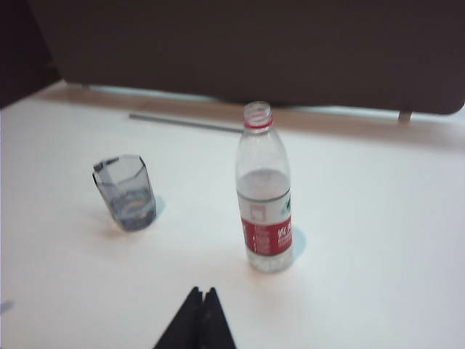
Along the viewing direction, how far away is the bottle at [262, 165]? ~35.4 centimeters
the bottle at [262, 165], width ~6.1 centimeters
